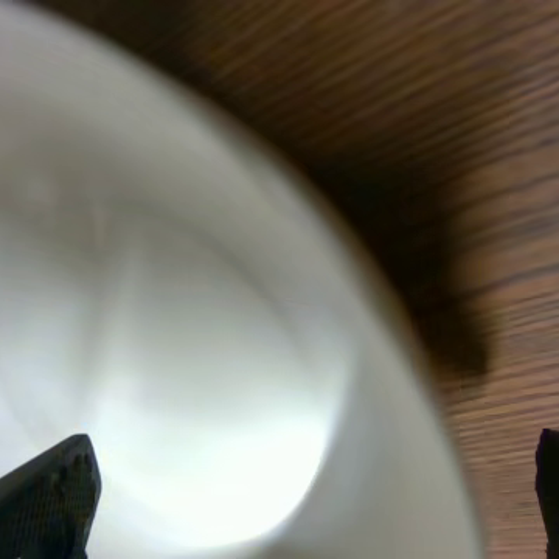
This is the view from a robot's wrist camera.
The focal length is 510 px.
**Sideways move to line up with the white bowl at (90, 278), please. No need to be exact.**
Left by 0.06 m

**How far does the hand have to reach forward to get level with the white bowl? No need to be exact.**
0.05 m

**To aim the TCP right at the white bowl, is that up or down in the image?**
Up

